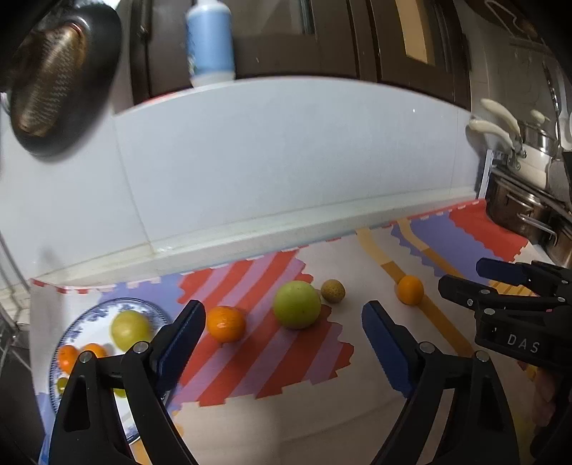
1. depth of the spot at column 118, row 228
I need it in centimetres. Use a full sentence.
Measured from the camera, the spot at column 118, row 228 is 25.0 cm away.
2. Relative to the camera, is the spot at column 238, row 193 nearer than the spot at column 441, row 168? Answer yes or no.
Yes
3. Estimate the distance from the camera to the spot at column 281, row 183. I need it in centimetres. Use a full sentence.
From the look of it, the spot at column 281, row 183 is 28.7 cm from the camera.
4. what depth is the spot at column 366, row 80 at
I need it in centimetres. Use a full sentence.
The camera sees the spot at column 366, row 80 at a depth of 28.5 cm.
